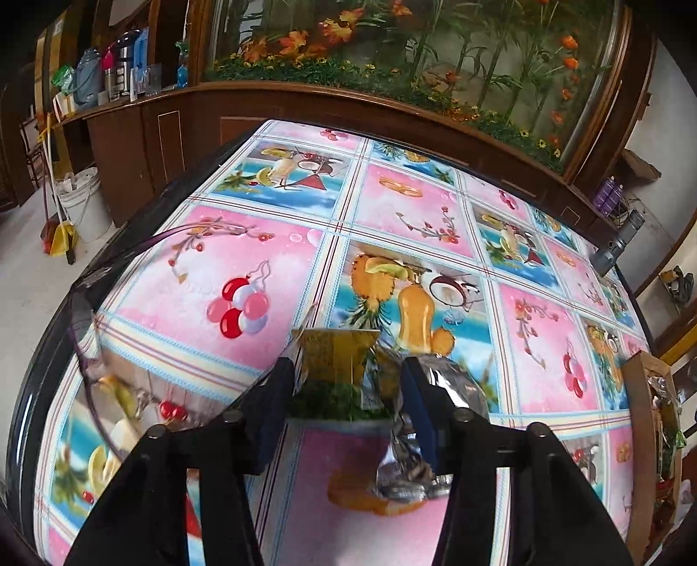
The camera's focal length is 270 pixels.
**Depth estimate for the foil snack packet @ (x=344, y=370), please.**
11.9 centimeters

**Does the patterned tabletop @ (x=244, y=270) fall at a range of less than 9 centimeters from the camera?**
No

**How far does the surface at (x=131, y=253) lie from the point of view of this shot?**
15.3 centimeters

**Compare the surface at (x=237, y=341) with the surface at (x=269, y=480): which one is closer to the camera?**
The surface at (x=269, y=480)

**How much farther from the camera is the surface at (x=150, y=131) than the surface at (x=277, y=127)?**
42.7 centimeters

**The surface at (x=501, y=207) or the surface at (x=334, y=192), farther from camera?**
The surface at (x=501, y=207)

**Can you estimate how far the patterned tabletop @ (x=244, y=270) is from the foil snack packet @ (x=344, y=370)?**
10.7 centimeters

